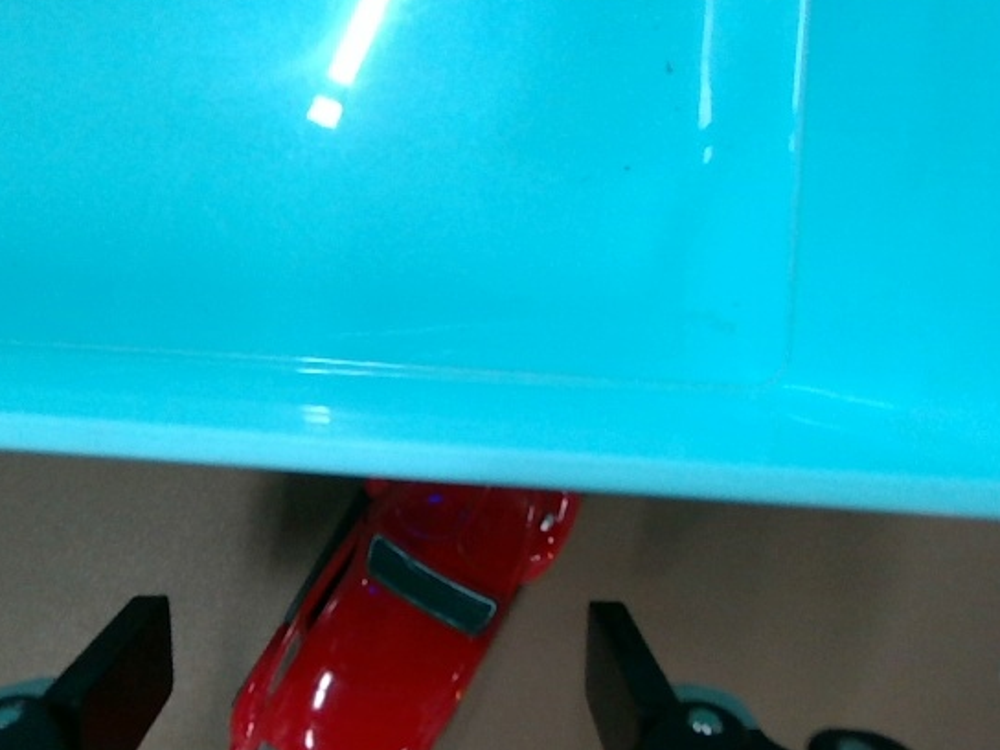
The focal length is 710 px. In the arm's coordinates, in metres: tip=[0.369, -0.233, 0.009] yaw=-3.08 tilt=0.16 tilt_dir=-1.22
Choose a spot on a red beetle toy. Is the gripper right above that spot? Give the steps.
Red beetle toy: pixel (401, 649)
Spot straight below the gripper: (386, 616)
Error right in the picture ~ 0.004 m
Error up in the picture ~ -0.007 m
Picture right, in the arm's axes = (cos(yaw), sin(yaw)) = (cos(-3.08), sin(-3.08)) = (-0.998, -0.062)
Picture up, in the arm's axes = (-sin(yaw), cos(yaw)) = (0.062, -0.998)
Move = error right * picture right + error up * picture up = 0.004 * (-0.998, -0.062) + (-0.007) * (0.062, -0.998) = (-0.004, 0.007) m
New position = tip + move = (0.369, -0.233) + (-0.004, 0.007) = (0.365, -0.226) m
Distance to move = sqrt((-0.004)**2 + 0.007**2) = 0.008 m
Lined up (within 0.02 m)? 0.008 < 0.02, so yes
